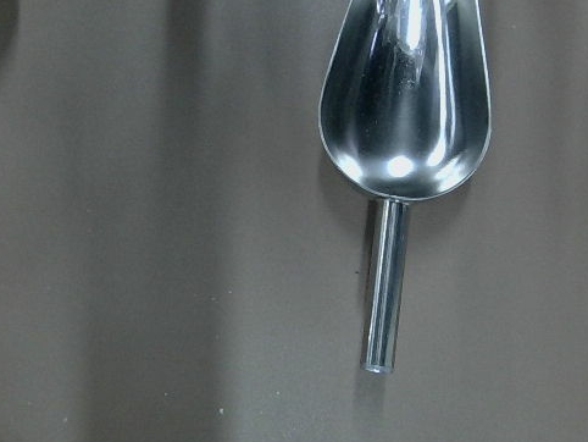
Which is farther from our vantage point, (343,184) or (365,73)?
(343,184)

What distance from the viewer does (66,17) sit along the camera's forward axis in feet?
1.173

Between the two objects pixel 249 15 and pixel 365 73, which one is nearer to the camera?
pixel 365 73

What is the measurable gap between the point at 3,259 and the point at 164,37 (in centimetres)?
16.9

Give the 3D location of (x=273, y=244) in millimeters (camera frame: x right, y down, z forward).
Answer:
(-12, 15, 353)

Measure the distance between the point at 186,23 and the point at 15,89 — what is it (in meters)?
0.112

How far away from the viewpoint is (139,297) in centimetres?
35.4

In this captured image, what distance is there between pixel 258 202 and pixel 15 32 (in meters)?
0.180

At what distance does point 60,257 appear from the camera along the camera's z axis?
355mm

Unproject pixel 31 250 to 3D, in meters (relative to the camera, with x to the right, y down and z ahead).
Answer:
(-0.162, 0.019, 0.356)

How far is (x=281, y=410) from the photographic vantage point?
35.1 cm

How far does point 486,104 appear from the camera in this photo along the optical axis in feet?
1.033

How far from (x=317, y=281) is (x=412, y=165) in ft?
0.304

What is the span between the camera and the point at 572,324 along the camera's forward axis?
34.8 cm

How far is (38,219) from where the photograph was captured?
356mm

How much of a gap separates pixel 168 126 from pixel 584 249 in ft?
0.893

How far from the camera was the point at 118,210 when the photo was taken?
355 millimetres

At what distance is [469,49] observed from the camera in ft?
1.065

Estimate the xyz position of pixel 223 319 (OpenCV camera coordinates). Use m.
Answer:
(-0.044, 0.061, 0.353)

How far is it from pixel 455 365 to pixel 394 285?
8.8cm
